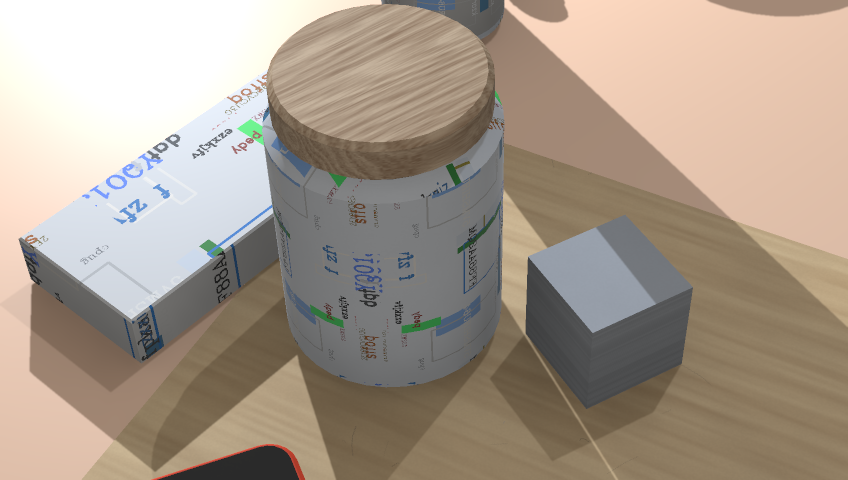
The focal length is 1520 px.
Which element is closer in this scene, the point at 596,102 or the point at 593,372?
the point at 593,372

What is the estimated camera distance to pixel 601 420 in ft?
1.667

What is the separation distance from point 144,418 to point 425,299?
0.108m

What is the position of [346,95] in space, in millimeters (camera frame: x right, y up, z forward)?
(-23, 43, 455)

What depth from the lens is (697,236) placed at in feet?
1.859

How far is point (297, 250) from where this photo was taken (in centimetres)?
48.3

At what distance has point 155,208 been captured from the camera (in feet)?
1.810

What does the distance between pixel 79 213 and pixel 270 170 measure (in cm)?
10.9

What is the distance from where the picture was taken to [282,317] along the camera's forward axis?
544 mm

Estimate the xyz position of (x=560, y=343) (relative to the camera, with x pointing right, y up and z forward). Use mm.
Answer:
(46, -35, 510)

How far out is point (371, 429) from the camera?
0.508 m

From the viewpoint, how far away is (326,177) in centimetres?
45.4

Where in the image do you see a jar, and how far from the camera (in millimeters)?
[387, 192], 451 millimeters

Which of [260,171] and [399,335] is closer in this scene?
[399,335]

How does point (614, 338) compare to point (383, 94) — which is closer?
point (383, 94)

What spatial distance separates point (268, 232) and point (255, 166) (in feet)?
0.098

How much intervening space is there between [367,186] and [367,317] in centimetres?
5.5

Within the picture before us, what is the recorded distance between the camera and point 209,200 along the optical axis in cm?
55.4

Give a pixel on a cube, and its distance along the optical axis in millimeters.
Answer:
[606,310], 490 millimeters
